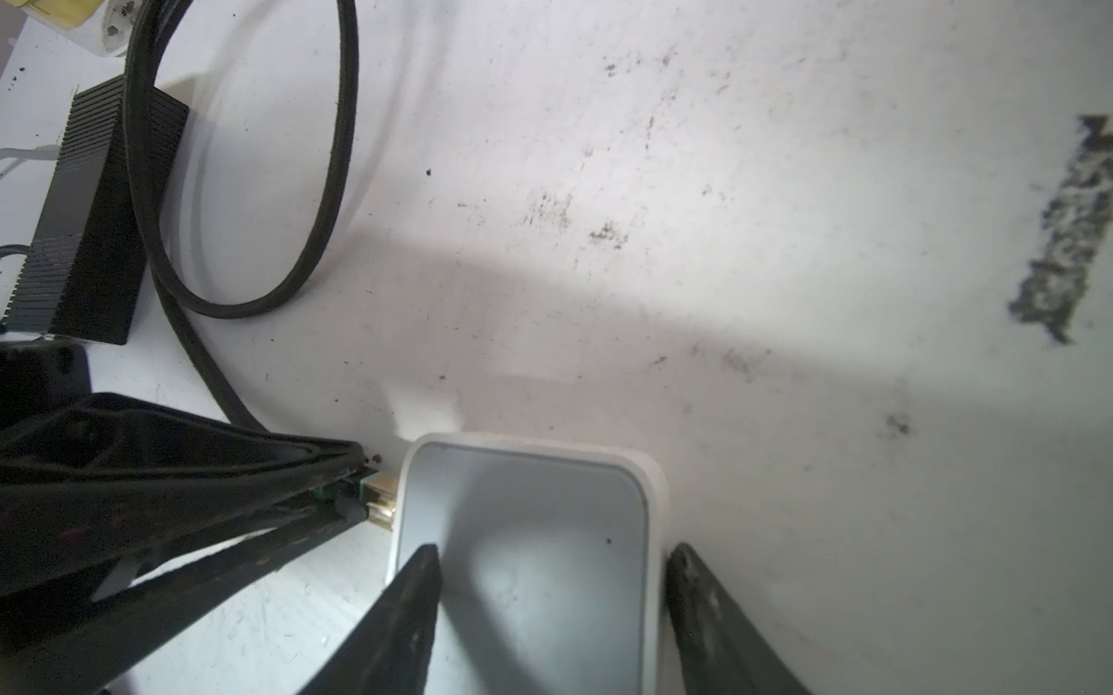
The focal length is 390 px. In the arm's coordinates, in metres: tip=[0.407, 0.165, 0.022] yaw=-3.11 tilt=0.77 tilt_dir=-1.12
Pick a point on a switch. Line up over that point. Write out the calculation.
Switch: pixel (542, 499)
Spot straight below the gripper: (552, 565)
Offset right in the picture ≈ 0.000 m
Offset up in the picture ≈ 0.015 m
Picture right, in the arm's axes = (cos(yaw), sin(yaw)) = (cos(-3.11), sin(-3.11)) = (-1.000, -0.032)
Picture up, in the arm's axes = (-sin(yaw), cos(yaw)) = (0.032, -1.000)
Move = offset right × picture right + offset up × picture up = 0.000 × (-1.000, -0.032) + 0.015 × (0.032, -1.000) = (0.000, -0.015) m
Target = tip + move = (0.407, 0.165) + (0.000, -0.015) = (0.407, 0.150) m
Distance to move = √(0.000² + (-0.015)²) = 0.015 m
Lined up before moving (within 0.02 m)? 0.015 < 0.02, so yes
